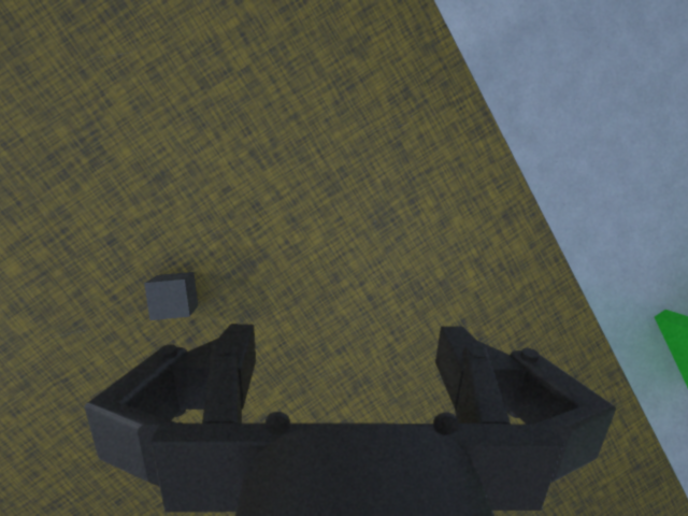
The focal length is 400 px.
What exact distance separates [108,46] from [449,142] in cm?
30.0

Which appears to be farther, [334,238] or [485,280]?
[485,280]

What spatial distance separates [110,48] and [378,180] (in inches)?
9.72

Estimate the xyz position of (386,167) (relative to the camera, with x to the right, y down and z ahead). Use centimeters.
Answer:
(3.9, -8.3, 36.3)

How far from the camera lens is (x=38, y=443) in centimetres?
36.2

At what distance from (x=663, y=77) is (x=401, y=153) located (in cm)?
120.2

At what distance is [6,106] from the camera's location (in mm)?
315

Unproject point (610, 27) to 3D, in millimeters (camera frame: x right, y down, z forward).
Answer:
(715, -620, 1079)

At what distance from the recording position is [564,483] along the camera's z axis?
0.446m

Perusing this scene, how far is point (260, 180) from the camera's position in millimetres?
350

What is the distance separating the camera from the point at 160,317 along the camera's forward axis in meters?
0.326

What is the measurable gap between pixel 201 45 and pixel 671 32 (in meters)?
1.353

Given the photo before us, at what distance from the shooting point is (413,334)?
394 mm

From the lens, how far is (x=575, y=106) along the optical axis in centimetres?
110.2

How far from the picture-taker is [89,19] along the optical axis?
31.3 cm
